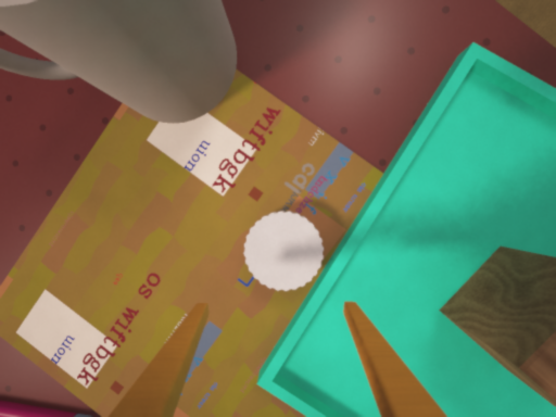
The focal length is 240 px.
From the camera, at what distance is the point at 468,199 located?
0.153m

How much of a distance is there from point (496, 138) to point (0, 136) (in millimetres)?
347

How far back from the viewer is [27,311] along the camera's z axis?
17.5cm

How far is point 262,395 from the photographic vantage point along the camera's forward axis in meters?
0.166

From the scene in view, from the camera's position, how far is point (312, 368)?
16.1 cm

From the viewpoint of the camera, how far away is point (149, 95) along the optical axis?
4.88 inches

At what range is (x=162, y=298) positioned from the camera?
0.554ft

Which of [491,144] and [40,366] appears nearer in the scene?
[491,144]

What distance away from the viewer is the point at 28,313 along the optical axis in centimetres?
17.5

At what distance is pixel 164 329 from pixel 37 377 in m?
0.107

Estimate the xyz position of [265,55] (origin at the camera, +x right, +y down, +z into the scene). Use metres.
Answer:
(-0.009, -0.105, 0.162)

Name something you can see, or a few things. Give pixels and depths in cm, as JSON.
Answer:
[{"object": "mug", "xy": [129, 50], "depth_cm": 9.3}, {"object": "cube", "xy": [513, 315], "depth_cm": 11.6}, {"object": "pen", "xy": [33, 411], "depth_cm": 17.1}, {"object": "cap", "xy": [283, 250], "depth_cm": 14.3}, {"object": "tray", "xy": [432, 250], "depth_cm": 15.5}]

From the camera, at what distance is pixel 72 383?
174 millimetres

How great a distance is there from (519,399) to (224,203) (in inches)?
9.20

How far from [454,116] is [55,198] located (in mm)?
283

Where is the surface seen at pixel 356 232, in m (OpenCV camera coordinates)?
(0.049, 0.015, 0.147)

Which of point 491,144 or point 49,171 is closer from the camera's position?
point 491,144
